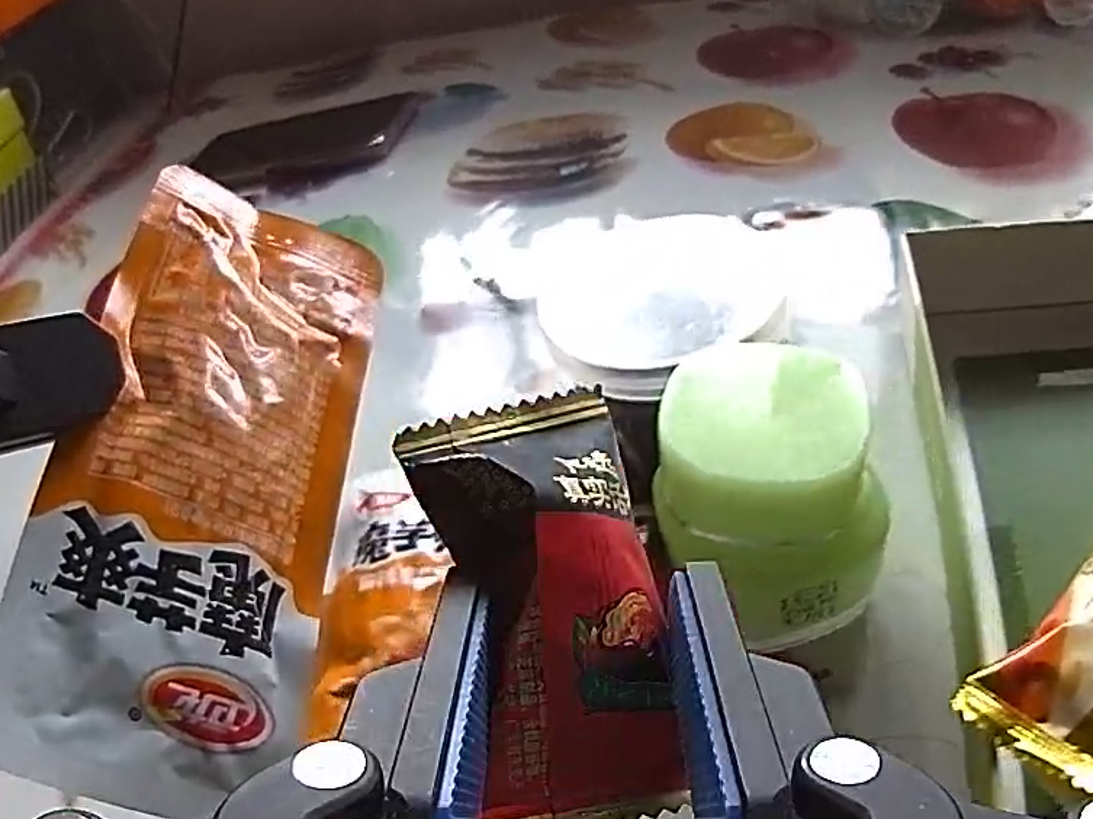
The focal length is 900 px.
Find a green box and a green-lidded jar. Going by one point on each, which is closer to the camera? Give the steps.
Green box: pixel (955, 273), depth ≈ 27.9 cm
Green-lidded jar: pixel (767, 477), depth ≈ 18.1 cm
Compare the depths: 18.1 < 27.9
Closer: green-lidded jar
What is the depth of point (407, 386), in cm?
33.3
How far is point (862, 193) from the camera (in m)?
0.365
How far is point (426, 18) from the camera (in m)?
0.676
